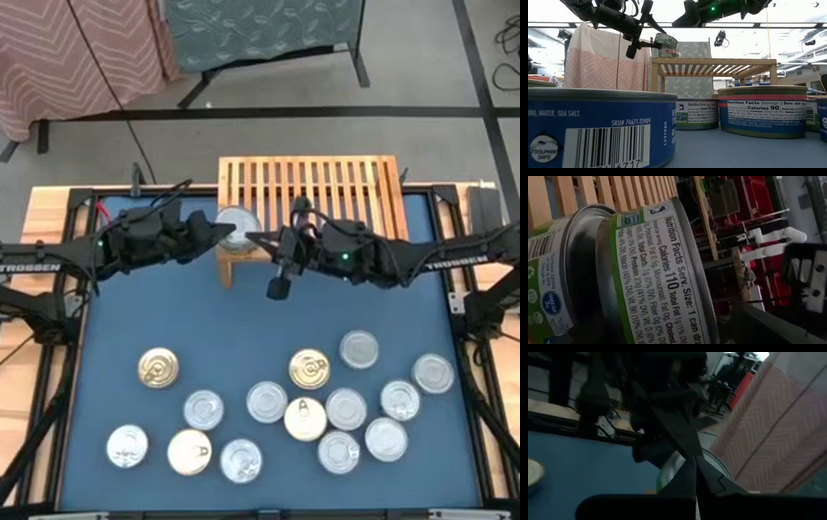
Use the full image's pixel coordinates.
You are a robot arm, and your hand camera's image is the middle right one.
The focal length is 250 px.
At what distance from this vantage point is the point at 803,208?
3.942 meters

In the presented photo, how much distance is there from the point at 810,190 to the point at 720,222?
1696mm

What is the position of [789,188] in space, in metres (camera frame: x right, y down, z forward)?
(1.718, -1.096, 4.009)

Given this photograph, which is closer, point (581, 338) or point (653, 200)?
point (581, 338)

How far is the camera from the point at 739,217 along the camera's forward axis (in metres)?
3.494

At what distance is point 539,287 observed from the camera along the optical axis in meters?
0.098

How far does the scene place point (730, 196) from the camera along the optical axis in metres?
3.183

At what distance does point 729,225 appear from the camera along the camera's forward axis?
3200mm

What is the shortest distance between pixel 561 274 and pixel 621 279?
27 millimetres

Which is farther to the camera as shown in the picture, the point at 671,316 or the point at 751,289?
the point at 751,289

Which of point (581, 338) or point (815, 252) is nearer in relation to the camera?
point (581, 338)

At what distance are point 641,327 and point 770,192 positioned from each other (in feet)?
13.553

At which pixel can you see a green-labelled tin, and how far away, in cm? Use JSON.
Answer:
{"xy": [654, 296], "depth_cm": 8.7}

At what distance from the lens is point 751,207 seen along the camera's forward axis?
3502 millimetres

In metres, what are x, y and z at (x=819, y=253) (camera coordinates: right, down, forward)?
(0.113, -0.005, 0.209)

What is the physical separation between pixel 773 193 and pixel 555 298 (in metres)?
4.118

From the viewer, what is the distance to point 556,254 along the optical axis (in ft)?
0.326

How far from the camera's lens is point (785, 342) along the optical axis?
70 millimetres
